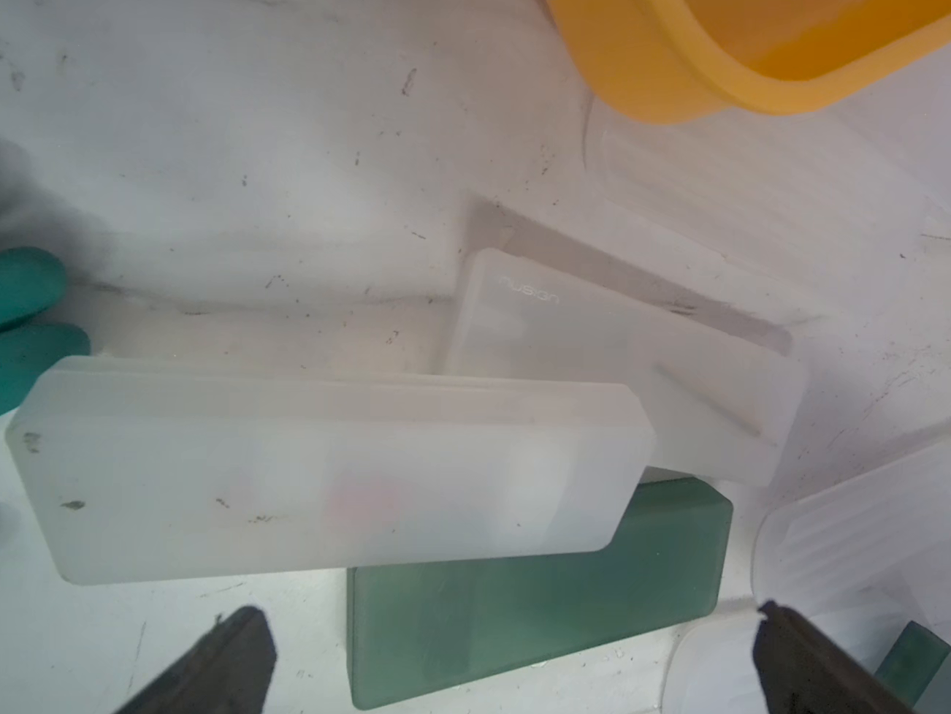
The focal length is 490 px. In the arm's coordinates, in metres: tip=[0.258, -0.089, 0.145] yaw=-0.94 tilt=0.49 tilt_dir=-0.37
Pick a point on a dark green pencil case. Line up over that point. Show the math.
Dark green pencil case: at (538, 585)
Spot straight below the gripper: (426, 465)
Error right in the image ≈ 0.055 m
Error up in the image ≈ -0.076 m
Image right, in the arm's axes = (cos(yaw), sin(yaw)) = (cos(-0.94), sin(-0.94)) = (0.590, -0.808)
Image up, in the arm's axes = (-sin(yaw), cos(yaw)) = (0.808, 0.590)
Move = error right * image right + error up * image up = 0.055 * (0.590, -0.808) + (-0.076) * (0.808, 0.590) = (-0.029, -0.089) m
Target = tip + move = (0.258, -0.089) + (-0.029, -0.089) = (0.229, -0.178) m
Length of the move = sqrt((-0.029)^2 + (-0.089)^2) = 0.094 m
Lined up already (within 0.02 m)? 0.094 >= 0.02, so no
